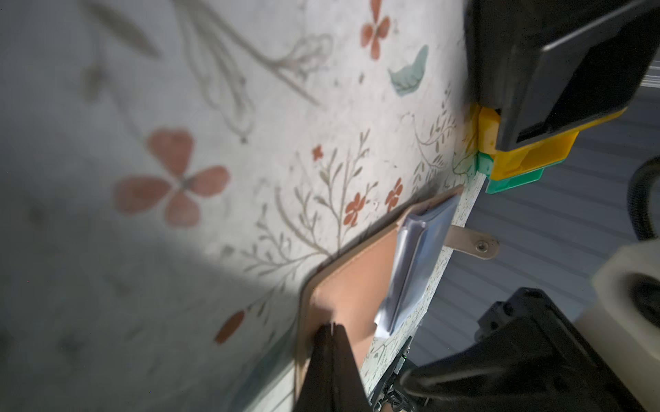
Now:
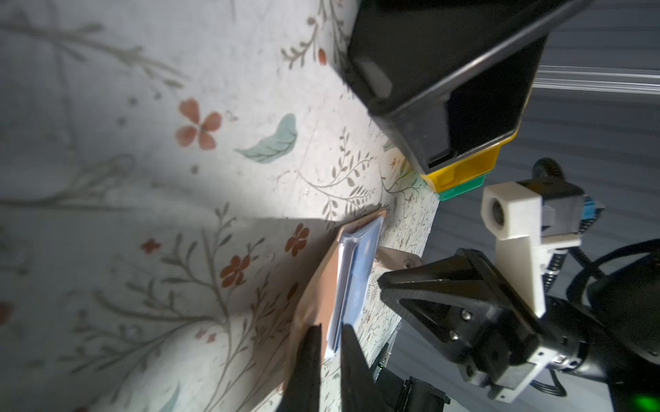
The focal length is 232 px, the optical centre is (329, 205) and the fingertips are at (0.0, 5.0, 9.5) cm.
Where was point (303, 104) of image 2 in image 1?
[436, 38]
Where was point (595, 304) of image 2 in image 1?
out of view
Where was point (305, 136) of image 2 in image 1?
[428, 77]
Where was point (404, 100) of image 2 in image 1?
[554, 38]
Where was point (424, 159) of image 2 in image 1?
[518, 129]
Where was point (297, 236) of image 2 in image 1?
[395, 191]
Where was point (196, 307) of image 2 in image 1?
[325, 238]
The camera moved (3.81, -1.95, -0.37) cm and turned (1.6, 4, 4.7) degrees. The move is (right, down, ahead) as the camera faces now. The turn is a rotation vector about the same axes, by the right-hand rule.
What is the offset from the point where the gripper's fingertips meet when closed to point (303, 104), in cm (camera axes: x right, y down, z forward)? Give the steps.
In image 1: (436, 38)
Lens distortion: small
Without the rotation = (436, 38) rotated by (-1.6, -4, -4.7) degrees = (402, 45)
Parallax in x = 402 - 303 = 99 px
Pixels from centre = 402 - 329 = 73 px
Depth = (focal length * move right - pixels from centre * move ahead) / parallax = (232 * 3.81 - 73 * (-0.37)) / 99 = (883.92 - (-27.01)) / 99 = 910.93 / 99 = 9.2 cm
Right of the camera ~ -1.0 cm
Down from the camera ~ -3.8 cm
Offset = (right, down, depth) - fingertips = (-1.0, -3.8, 9.2) - (0.0, 5.0, 9.5) = (-1.0, -8.8, -0.3) cm
Between the fingers? no
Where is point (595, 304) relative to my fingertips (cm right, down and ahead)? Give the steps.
In image 1: out of view, so can't triangulate
Depth by eye ~ 17.4 cm
Right of the camera ~ 20.1 cm
Down from the camera ~ 6.9 cm
Offset = (right, down, depth) - fingertips = (20.1, 6.9, 17.4) - (0.0, 5.0, 9.5) = (20.1, 1.9, 7.9) cm
Between the fingers? no
